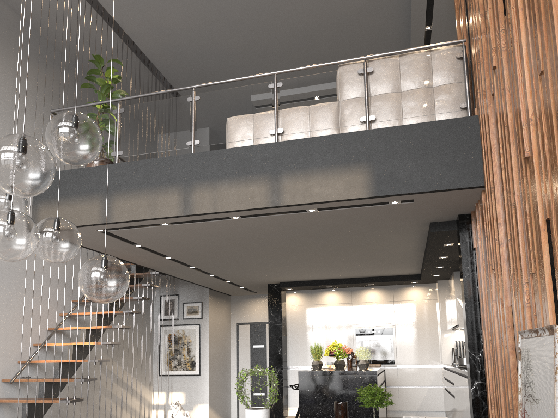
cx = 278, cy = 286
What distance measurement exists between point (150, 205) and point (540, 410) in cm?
361

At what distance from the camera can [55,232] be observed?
92.2 inches

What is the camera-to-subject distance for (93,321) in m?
6.73

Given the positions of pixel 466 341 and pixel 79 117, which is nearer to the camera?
pixel 79 117

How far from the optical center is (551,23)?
2003 millimetres

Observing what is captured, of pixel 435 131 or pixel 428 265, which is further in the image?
pixel 428 265

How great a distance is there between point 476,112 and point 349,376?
2.98 metres

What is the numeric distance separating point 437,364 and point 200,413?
4408mm

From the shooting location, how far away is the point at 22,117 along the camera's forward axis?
6.41 m

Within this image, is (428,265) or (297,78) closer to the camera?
(297,78)

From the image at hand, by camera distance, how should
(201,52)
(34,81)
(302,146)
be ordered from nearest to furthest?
(302,146) < (34,81) < (201,52)

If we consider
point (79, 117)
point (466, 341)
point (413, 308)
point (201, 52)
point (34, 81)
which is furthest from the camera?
point (413, 308)

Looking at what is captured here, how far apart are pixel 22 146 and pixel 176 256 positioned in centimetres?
452

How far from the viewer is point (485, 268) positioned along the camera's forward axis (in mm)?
3993

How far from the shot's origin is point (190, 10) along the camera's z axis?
252 inches

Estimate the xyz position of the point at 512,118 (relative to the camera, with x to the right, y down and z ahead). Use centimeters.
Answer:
(140, -100, 286)

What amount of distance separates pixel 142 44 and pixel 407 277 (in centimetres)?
551

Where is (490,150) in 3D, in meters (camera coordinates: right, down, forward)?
(1.50, -0.97, 3.39)

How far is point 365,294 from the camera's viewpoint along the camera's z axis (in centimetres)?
862

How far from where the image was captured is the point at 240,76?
7.94 m

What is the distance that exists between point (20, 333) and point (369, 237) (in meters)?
4.59

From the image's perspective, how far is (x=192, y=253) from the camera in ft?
19.9

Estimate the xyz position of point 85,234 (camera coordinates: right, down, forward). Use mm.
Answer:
(-2052, -554, 5051)
